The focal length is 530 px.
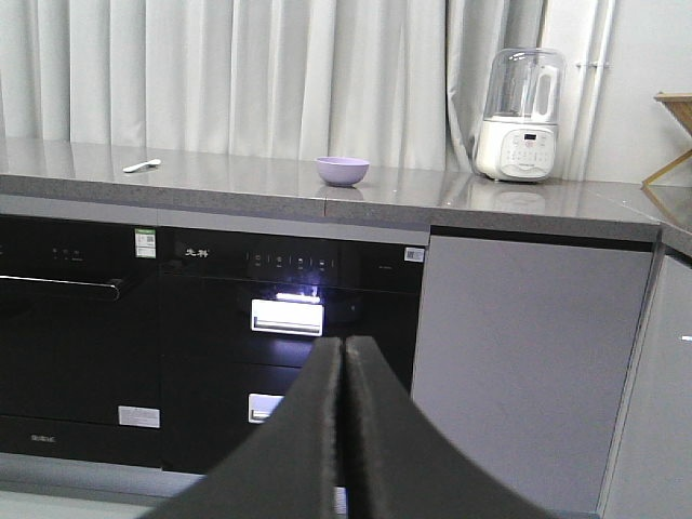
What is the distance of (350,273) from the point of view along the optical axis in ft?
3.907

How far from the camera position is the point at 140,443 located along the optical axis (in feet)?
4.423

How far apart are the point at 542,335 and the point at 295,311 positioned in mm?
547

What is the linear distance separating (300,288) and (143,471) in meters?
0.648

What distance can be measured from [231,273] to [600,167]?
1.201 m

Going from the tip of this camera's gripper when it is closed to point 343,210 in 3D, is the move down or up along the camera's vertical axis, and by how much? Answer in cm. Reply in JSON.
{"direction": "up", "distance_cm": 9.8}

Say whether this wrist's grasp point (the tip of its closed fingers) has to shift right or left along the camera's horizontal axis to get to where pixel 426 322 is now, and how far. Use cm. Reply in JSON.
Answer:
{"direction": "right", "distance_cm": 17.9}

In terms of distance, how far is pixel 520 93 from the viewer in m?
1.566

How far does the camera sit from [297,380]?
97 mm

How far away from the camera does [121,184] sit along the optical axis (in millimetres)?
1154

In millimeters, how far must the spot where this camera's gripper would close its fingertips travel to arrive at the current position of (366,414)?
35

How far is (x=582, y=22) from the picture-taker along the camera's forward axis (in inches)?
62.94

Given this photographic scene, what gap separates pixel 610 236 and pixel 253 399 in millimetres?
873

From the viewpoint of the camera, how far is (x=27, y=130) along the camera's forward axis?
184.8cm

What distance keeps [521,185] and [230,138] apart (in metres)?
0.914

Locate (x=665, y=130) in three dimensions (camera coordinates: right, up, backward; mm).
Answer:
(970, 342, -1661)

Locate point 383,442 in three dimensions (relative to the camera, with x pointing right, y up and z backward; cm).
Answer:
(0.5, -2.8, -7.7)

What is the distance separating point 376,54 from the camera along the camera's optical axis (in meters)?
1.663

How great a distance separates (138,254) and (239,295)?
0.239m

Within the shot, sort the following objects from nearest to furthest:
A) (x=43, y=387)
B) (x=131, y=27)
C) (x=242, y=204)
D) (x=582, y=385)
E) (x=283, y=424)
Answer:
(x=283, y=424)
(x=242, y=204)
(x=582, y=385)
(x=43, y=387)
(x=131, y=27)

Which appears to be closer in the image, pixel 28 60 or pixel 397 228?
pixel 397 228

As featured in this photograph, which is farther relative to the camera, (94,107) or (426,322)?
(94,107)

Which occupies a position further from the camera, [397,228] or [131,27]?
[131,27]

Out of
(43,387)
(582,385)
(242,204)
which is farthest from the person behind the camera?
(43,387)

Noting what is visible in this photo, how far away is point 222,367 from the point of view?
127.5 cm

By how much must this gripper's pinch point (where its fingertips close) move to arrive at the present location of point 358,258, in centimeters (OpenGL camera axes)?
(2.6, -0.6, -106.1)

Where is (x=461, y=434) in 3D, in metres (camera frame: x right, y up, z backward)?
(0.270, -0.452, -1.282)
